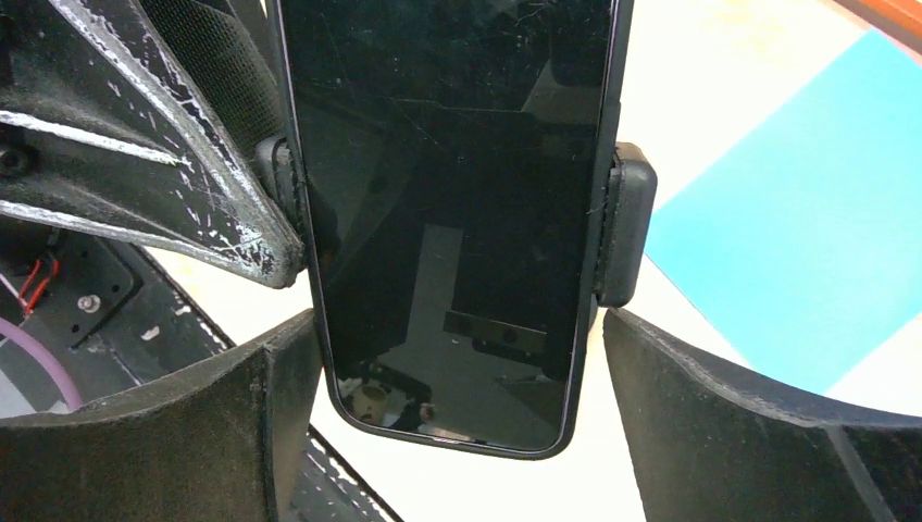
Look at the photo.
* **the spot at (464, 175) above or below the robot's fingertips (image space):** above
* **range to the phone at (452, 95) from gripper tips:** 74 millimetres
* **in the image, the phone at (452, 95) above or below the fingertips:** above
